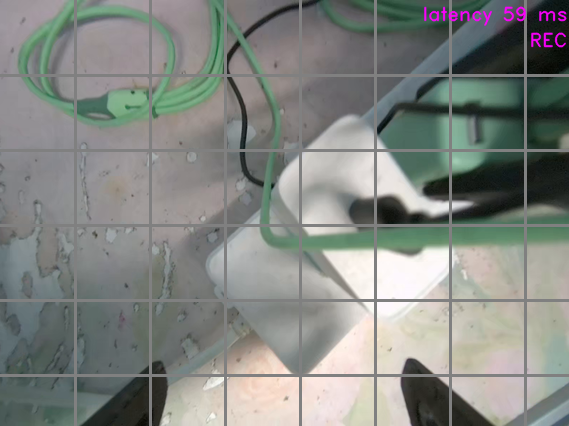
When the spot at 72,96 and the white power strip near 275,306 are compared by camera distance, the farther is the spot at 72,96.
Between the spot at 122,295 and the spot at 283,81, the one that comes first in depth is the spot at 122,295.
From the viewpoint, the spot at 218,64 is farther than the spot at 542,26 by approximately 98 mm.
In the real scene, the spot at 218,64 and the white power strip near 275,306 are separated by 139 mm, point to point.
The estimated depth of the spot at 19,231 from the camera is 133 mm.
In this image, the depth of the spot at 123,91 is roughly 139 mm.
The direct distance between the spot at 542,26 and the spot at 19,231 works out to 224 mm.
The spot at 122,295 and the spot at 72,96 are 113 mm apart.
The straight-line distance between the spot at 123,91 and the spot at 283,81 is 94 mm.
